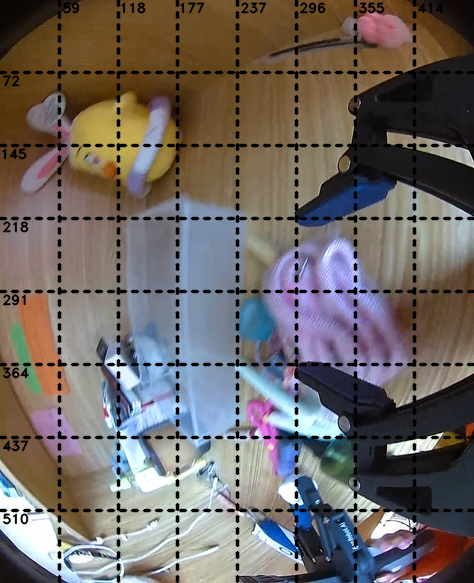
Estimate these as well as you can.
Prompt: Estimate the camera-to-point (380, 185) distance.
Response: Maybe 0.060 m.

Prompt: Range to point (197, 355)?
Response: Somewhere near 0.199 m.

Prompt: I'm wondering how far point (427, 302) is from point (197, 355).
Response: They're about 0.193 m apart.

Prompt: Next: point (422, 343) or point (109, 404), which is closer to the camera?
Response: Closer: point (422, 343)

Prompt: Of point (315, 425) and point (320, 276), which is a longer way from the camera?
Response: Point (315, 425), it's more distant.

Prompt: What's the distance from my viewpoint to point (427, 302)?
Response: It's 0.114 m away.

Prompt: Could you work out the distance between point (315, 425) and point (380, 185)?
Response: roughly 0.190 m

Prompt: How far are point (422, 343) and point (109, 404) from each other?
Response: Estimated: 0.436 m.

